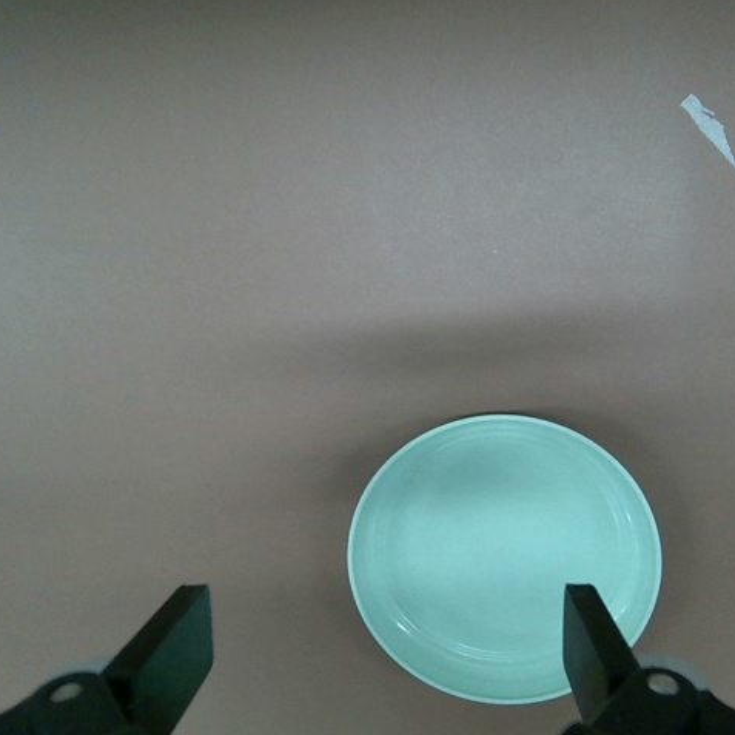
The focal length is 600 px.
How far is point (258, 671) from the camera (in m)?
0.438
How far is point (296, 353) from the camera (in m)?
0.393
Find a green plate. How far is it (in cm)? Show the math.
Location: (500, 510)
Opposite edges: (384, 647), (620, 466)
Size in pixels = √((620 − 384)² + (647 − 466)²) = 297 px
Physical size ≈ 19.7 cm
Depth = focal length × physical size / size in pixels = 600 × 19.7 / 297 = 39.8 cm
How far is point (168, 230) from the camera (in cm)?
38.8
